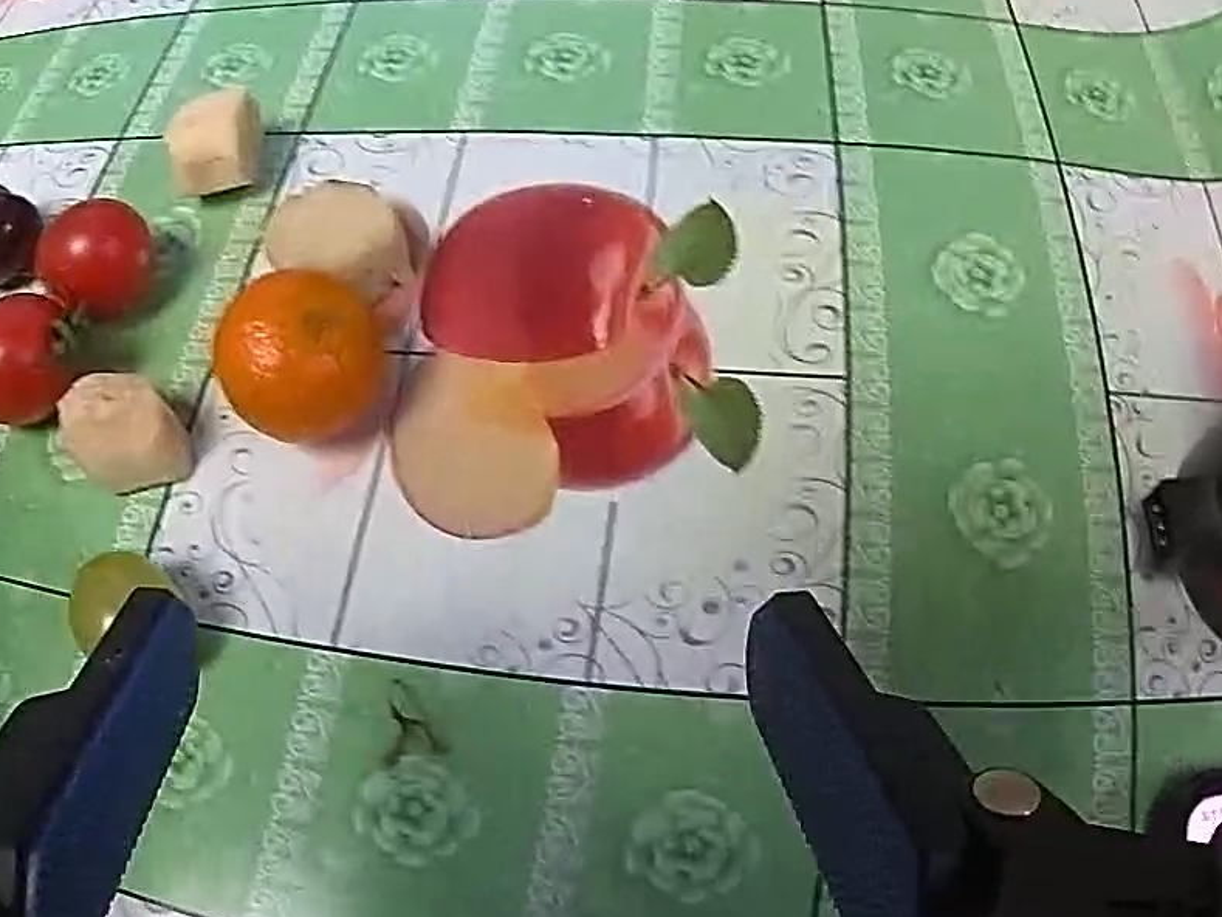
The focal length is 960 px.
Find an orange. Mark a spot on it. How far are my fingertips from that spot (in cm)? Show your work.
Where the fingertips would meet: at (479, 616), depth ≈ 12.9 cm
Orange: at (295, 340), depth ≈ 18.2 cm
Forward = object depth − fingertip depth = 18.2 − 12.9 = 5.3 cm
Right of the fingertips ≈ -3.5 cm
Down from the fingertips ≈ -3.9 cm
Straight-line distance = √(forward² + right² + down²) = √(5.3² + (-3.5)² + (-3.9)²) = 7.5 cm
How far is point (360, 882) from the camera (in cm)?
15.3
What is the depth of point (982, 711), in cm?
14.8
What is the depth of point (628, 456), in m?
0.190
